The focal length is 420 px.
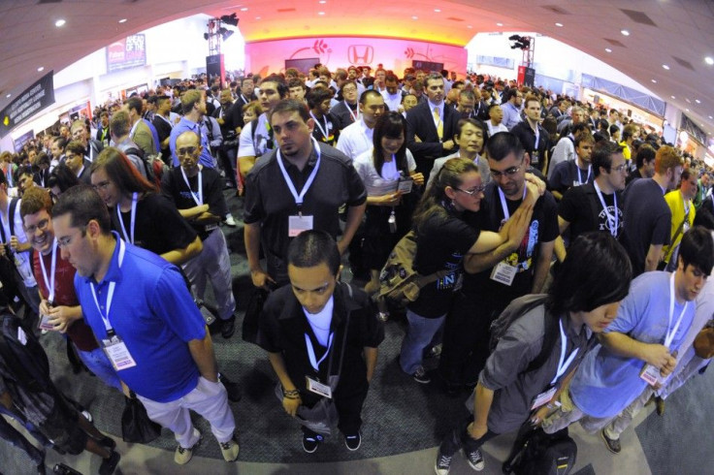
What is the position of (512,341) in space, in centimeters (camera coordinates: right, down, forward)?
(60, 40, 163)

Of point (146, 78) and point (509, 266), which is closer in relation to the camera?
point (509, 266)

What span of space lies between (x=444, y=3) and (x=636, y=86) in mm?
9106

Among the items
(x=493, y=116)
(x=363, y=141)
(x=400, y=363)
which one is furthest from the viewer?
(x=493, y=116)

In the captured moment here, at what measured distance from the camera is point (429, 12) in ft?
54.8

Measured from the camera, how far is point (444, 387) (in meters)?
2.86

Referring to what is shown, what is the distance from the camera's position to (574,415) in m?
2.23

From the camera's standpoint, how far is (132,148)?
11.6 feet

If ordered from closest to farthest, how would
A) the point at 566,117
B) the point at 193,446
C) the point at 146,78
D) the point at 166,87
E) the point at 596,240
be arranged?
the point at 596,240, the point at 193,446, the point at 566,117, the point at 166,87, the point at 146,78

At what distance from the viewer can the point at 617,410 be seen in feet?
6.99

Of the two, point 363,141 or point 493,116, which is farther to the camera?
point 493,116

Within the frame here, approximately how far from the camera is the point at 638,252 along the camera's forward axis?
2871mm

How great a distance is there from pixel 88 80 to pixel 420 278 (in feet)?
54.0

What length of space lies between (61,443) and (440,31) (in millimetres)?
23442

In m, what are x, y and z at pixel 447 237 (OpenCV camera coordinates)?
(0.46, 0.00, 2.13)

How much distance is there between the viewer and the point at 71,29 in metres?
6.29

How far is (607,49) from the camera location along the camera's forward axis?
9688 mm

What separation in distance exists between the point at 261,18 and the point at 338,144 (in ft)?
57.7

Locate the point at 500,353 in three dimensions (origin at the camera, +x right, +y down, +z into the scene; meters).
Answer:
(0.57, 0.46, 1.67)

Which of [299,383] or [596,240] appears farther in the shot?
[299,383]

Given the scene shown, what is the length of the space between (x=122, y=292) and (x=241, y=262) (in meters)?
2.68

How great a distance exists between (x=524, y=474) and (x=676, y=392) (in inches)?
64.8

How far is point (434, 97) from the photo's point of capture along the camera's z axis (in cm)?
430
